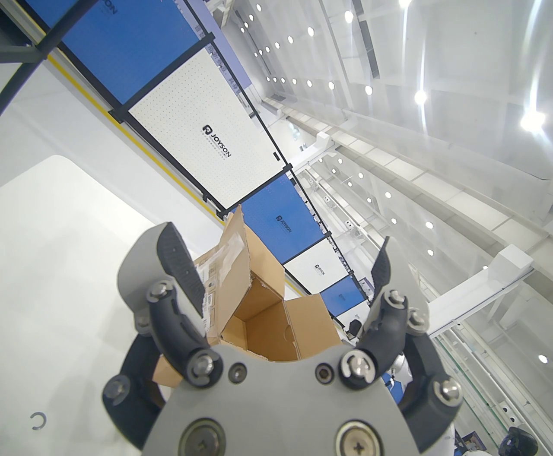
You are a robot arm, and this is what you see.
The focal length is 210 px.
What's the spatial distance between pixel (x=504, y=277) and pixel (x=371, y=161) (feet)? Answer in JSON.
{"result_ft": 17}

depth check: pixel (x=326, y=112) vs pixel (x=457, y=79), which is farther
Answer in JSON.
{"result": "pixel (x=326, y=112)"}

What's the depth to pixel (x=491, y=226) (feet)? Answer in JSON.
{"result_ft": 15}

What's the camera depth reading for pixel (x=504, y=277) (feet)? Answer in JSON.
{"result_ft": 14}

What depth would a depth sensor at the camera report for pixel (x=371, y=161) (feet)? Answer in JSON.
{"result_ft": 25}

